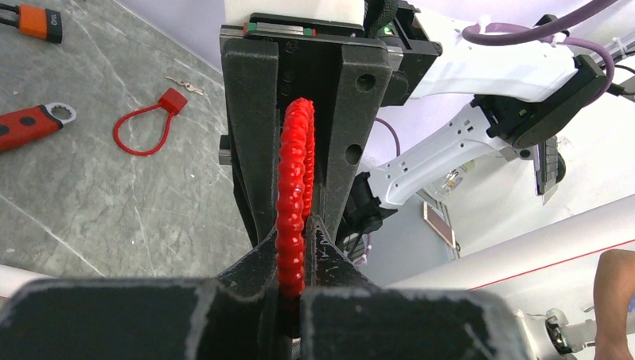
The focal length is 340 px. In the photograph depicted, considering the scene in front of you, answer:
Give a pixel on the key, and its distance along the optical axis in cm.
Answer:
(187,86), 58.8 cm

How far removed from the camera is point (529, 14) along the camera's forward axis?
637 mm

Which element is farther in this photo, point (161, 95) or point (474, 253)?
point (161, 95)

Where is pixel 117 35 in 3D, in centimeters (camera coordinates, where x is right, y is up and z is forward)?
(-31.7, 22.9, 53.9)

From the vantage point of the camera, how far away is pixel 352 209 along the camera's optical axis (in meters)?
0.557

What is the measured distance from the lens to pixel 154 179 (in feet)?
1.504

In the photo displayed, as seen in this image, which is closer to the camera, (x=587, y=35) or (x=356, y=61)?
(x=356, y=61)

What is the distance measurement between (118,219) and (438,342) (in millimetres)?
445

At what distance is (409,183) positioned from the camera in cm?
50.4

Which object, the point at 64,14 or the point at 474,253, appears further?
the point at 64,14

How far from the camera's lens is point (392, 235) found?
806mm

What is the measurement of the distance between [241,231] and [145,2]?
1.521ft

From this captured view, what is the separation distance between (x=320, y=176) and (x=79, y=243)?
0.331 metres

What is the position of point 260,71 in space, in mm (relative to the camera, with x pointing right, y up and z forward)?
(-22, 42, 131)

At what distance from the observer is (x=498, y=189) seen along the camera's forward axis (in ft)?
3.983

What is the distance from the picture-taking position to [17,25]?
1.406 ft

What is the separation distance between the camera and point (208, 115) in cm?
59.3

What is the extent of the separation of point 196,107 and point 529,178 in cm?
113.2
